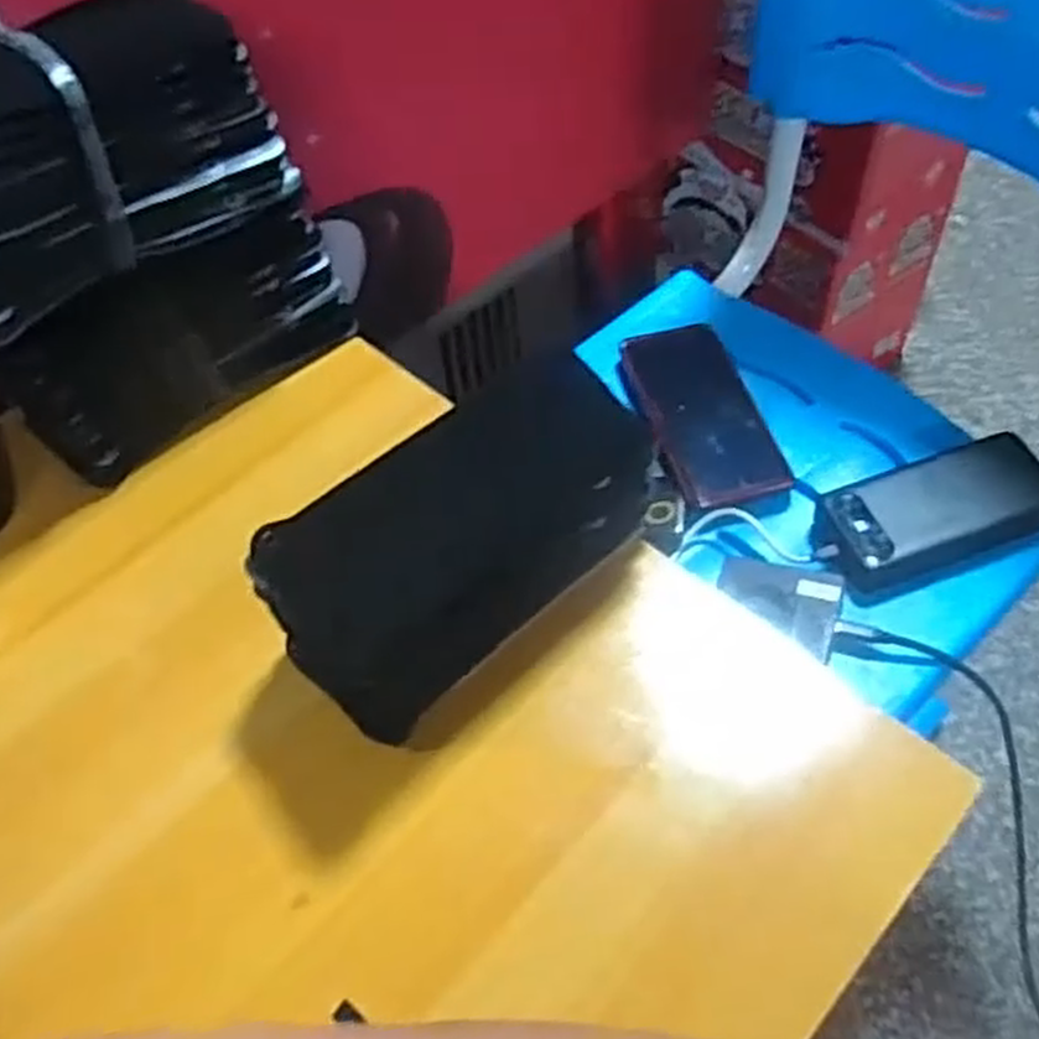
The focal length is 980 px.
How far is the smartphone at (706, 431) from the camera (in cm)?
69.6
